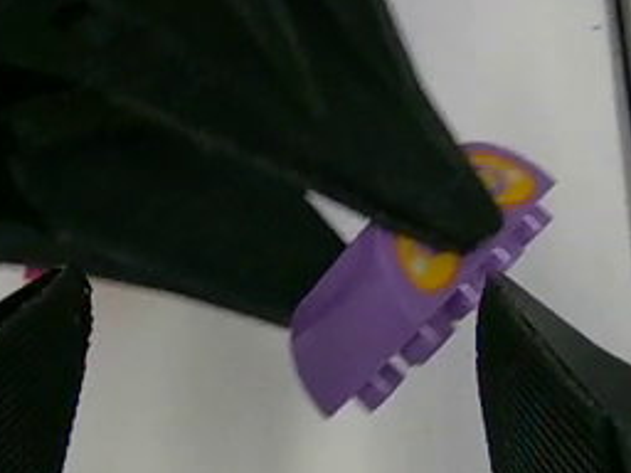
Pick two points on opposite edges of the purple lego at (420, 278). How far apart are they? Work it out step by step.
Real span ≈ 2.2 cm
Edge pixels: (369, 227), (461, 319)
Span in the image = √((461 − 369)² + (319 − 227)²) = 130 px
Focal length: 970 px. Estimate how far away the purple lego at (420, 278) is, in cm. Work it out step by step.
Depth = focal length × real span / span in the image = 970 × 2.2 / 130 = 16.4 cm
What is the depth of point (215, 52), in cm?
15.9
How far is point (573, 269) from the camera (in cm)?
44.4
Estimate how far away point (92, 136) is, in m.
0.192
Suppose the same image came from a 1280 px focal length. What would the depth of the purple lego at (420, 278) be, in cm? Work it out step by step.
Depth = focal length × real span / span in the image = 1280 × 2.2 / 130 = 21.7 cm
